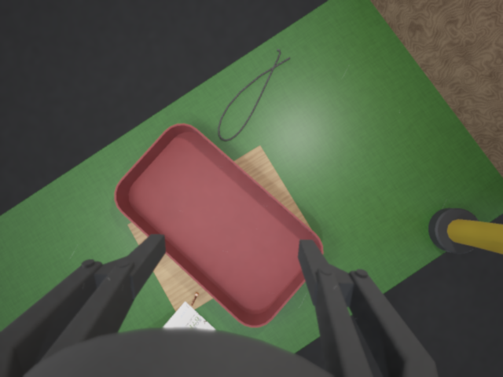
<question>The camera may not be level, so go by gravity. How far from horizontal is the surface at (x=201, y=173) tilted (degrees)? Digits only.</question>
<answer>0</answer>
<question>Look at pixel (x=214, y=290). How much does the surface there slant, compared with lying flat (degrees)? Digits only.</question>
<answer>88</answer>
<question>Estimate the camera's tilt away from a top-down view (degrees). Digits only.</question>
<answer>4</answer>
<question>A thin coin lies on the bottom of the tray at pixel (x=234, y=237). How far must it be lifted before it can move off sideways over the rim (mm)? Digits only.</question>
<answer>44</answer>
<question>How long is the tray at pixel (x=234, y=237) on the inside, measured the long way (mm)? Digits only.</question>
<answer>385</answer>
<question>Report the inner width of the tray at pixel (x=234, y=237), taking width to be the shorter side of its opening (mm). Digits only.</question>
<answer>211</answer>
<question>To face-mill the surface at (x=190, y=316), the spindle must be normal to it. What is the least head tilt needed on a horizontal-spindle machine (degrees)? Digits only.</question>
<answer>52</answer>
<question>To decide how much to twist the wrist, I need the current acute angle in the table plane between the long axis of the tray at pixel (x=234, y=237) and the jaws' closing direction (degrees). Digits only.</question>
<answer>39</answer>
